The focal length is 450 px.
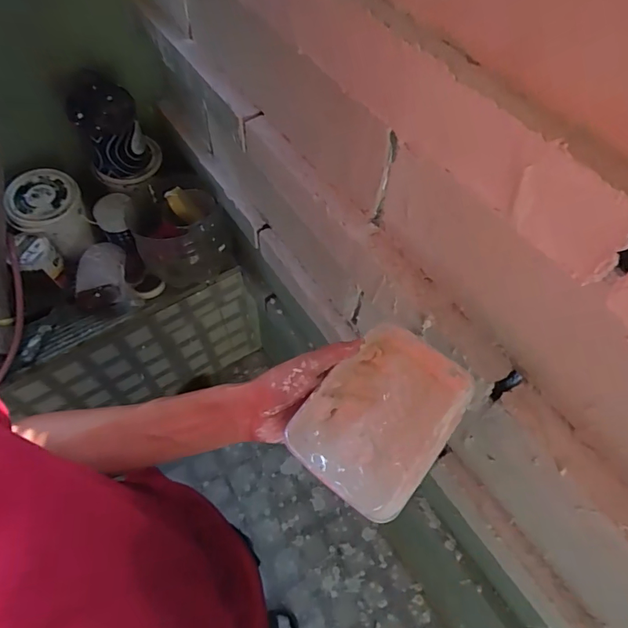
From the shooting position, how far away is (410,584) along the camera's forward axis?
133.6cm

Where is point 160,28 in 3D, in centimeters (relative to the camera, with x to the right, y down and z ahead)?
(-30.3, -56.2, 87.8)

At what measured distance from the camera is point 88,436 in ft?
1.323

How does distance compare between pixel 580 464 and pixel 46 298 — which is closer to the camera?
pixel 580 464

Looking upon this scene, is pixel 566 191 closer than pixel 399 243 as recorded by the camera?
Yes

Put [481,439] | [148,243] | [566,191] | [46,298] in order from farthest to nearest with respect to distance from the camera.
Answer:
[46,298]
[148,243]
[481,439]
[566,191]

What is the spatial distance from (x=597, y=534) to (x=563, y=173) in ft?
1.756

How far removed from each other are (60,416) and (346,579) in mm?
1215

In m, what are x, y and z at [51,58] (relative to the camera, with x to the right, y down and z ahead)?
(-0.702, -0.685, 1.196)

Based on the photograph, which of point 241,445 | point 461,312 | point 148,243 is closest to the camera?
point 461,312

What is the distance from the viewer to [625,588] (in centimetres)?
58.7

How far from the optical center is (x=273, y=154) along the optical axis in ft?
2.538

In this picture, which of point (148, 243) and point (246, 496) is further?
point (246, 496)

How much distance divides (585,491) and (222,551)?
0.403 meters

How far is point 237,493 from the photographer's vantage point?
1.444m

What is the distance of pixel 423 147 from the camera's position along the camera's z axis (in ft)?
1.429

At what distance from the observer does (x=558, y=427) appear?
50.6 centimetres

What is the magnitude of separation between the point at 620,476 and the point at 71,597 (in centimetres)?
50.7

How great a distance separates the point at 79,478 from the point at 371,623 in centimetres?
128.2

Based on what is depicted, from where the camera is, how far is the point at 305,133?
886 mm

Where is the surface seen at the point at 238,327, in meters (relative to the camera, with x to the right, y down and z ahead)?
(-0.260, 0.048, 1.539)

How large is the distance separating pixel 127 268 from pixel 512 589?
111.2cm

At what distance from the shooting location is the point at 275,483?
1472mm
